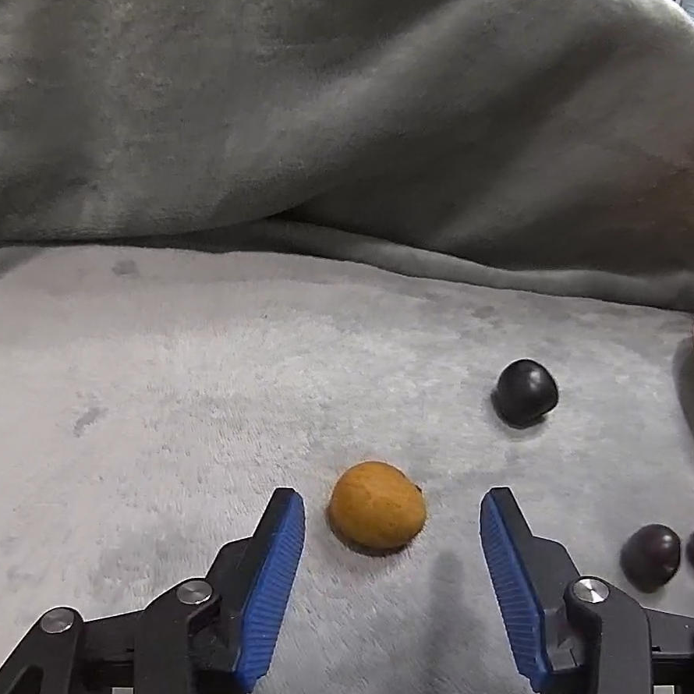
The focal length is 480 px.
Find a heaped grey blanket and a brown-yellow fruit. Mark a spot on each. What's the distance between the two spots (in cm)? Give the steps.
Heaped grey blanket: at (364, 91), depth ~ 18.5 cm
Brown-yellow fruit: at (377, 505), depth ~ 13.9 cm
Difference across the image ~ 16.4 cm
Depth difference = 18.5 - 13.9 = 4.6 cm
Total distance = sqrt(difference across the image**2 + depth difference**2) = sqrt(16.4**2 + 4.6**2) = 17.0 cm
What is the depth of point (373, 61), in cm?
17.9
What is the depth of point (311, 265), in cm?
24.2
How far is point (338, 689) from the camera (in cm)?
11.3
